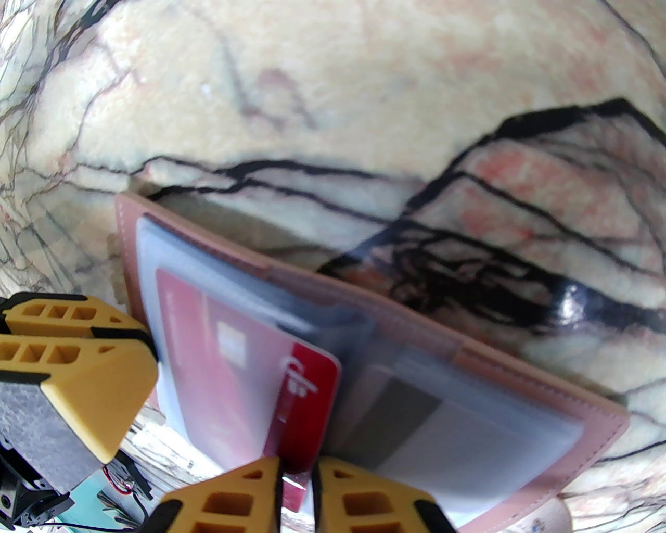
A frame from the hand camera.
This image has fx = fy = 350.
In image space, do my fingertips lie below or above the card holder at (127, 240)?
Below.
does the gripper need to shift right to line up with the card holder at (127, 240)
No.
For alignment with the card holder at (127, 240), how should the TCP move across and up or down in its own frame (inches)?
2.3 inches to the left, then 1.8 inches up.
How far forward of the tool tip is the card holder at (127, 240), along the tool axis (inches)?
1.5 inches.
